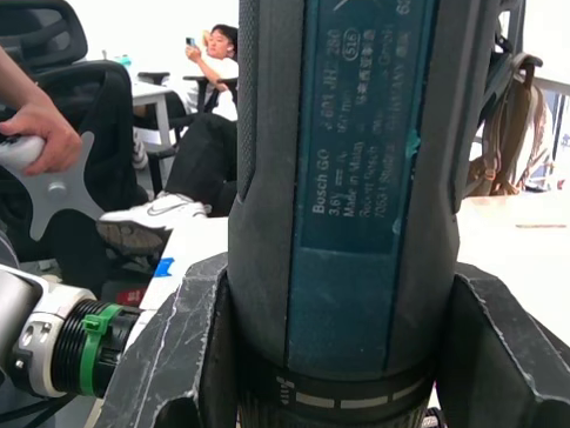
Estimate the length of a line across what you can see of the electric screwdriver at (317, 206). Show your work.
Actual size ≈ 3.2 cm
Edges: (235, 203), (456, 212)
Size in the image = √((456 − 235)² + (212 − 203)²) = 221 px
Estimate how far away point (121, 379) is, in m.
0.060
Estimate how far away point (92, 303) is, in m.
0.286
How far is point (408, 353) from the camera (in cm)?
7.2
